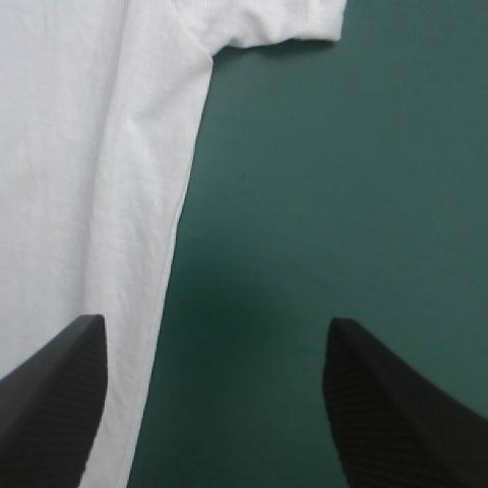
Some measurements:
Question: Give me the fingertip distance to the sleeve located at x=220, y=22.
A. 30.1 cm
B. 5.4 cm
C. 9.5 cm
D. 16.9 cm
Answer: D.

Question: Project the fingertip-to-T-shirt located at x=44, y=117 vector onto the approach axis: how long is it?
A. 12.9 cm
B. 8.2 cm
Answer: A.

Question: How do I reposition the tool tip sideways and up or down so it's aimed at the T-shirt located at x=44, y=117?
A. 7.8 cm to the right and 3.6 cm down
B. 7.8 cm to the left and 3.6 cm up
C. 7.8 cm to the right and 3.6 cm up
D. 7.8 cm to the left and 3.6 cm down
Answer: B.

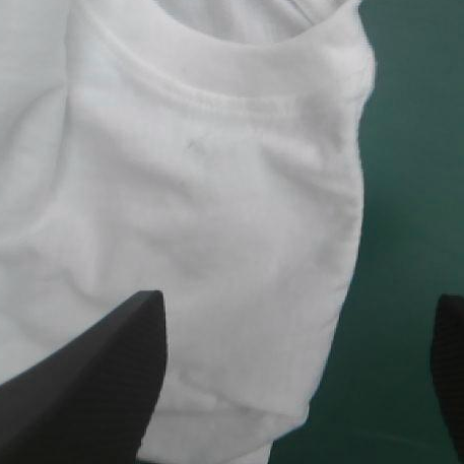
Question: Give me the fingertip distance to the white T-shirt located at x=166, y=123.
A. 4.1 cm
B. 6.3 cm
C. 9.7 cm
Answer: C.

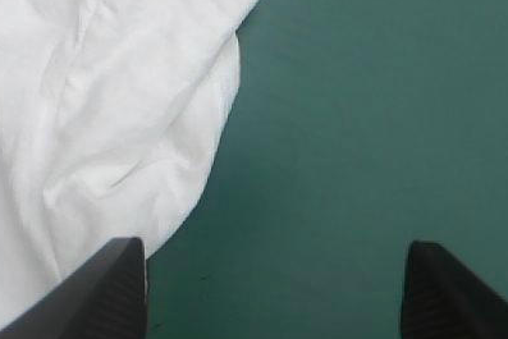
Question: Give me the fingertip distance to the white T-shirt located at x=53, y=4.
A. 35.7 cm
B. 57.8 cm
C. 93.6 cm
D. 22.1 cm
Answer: D.

